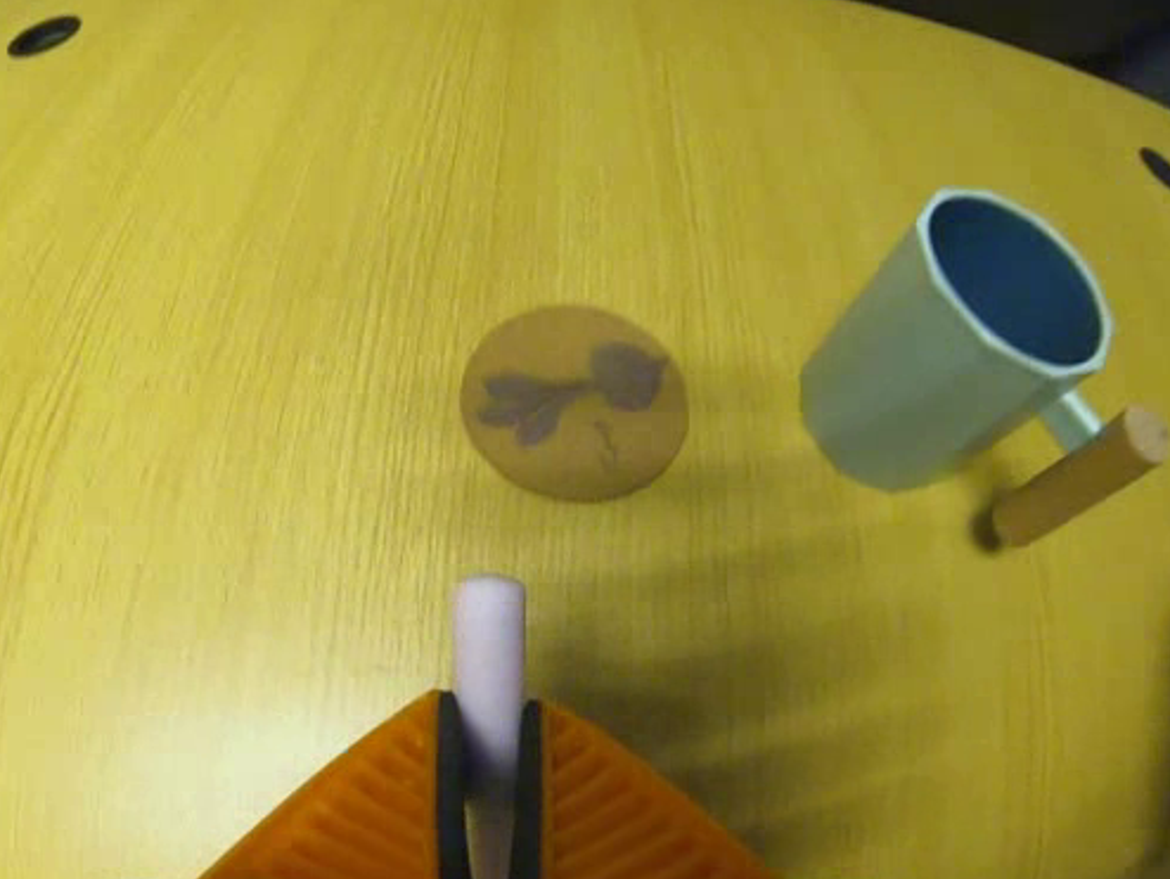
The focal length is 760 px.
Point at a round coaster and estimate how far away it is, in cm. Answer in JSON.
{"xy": [567, 396], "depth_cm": 28.0}
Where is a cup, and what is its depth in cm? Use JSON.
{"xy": [967, 342], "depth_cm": 18.6}
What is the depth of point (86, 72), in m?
0.360
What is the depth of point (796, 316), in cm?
31.0
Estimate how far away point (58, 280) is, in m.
0.291
